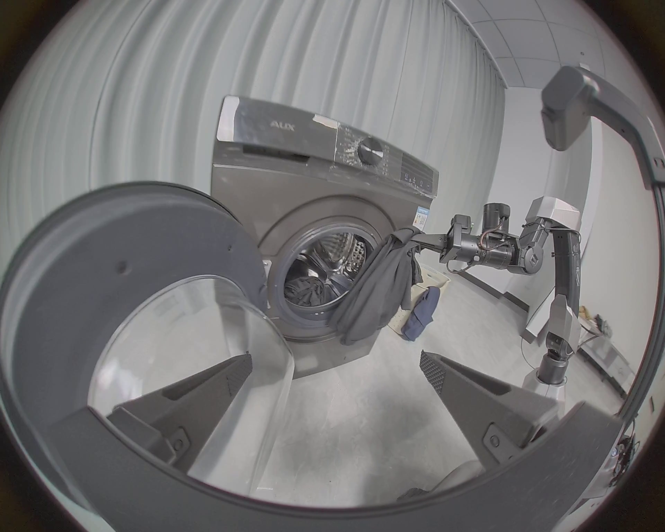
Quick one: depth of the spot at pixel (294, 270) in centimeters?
75.2

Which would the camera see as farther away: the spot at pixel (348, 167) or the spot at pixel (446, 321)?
spot at pixel (446, 321)

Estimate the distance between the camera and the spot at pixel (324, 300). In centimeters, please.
67.5

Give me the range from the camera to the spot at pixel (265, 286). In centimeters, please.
34.3

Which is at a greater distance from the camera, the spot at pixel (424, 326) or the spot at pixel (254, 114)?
spot at pixel (424, 326)

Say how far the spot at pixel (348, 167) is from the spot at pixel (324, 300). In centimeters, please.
47.9

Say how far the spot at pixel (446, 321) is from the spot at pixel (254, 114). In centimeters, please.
156.0

